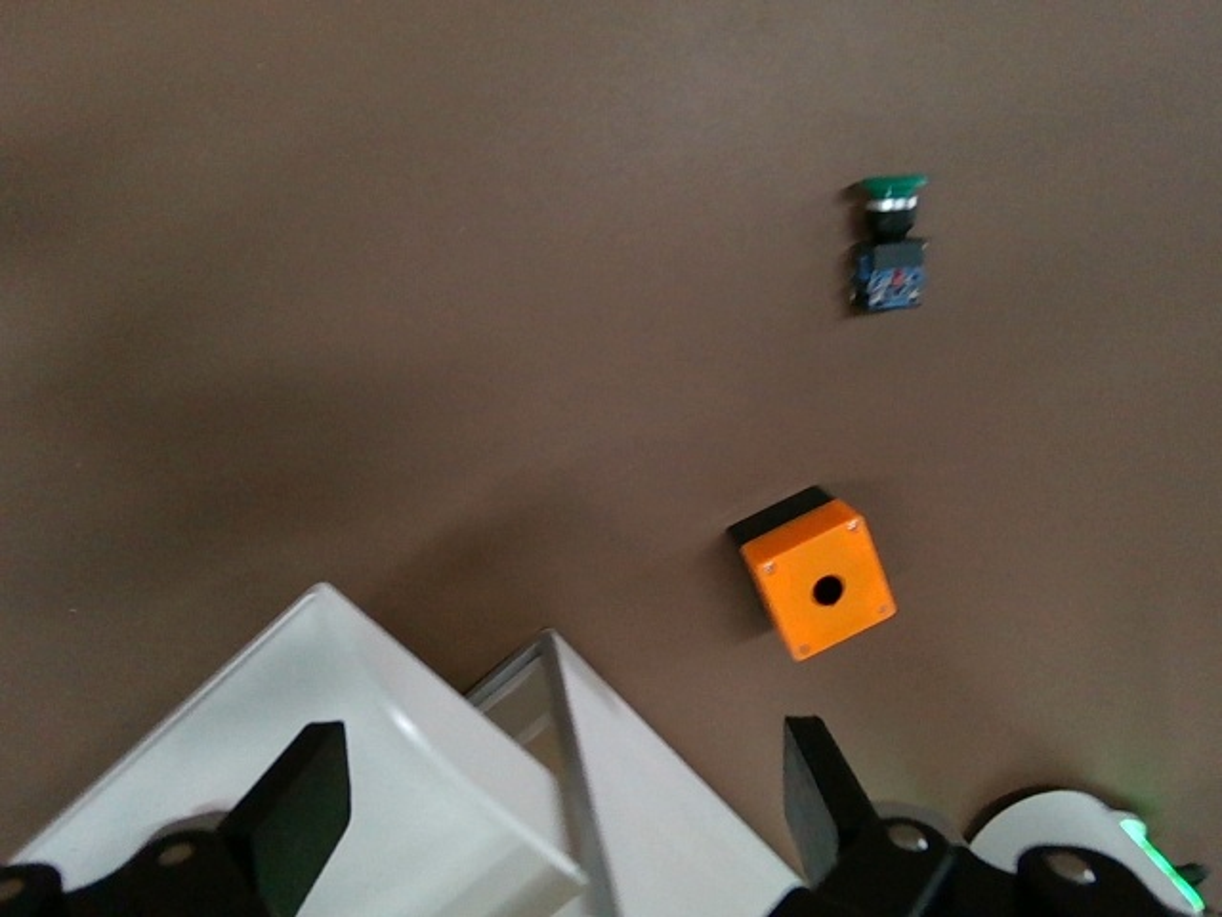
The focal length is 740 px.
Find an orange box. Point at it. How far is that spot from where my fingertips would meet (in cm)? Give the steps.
Where the fingertips would meet: at (566, 730), depth ≈ 16.4 cm
Orange box: at (816, 572), depth ≈ 45.7 cm
Forward = object depth − fingertip depth = 45.7 − 16.4 = 29.3 cm
Right of the fingertips ≈ 13.5 cm
Down from the fingertips ≈ 0.9 cm
Straight-line distance = √(forward² + right² + down²) = √(29.3² + 13.5² + 0.9²) = 32.3 cm
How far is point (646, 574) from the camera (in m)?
0.509
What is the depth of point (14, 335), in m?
0.406
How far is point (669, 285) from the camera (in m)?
0.455
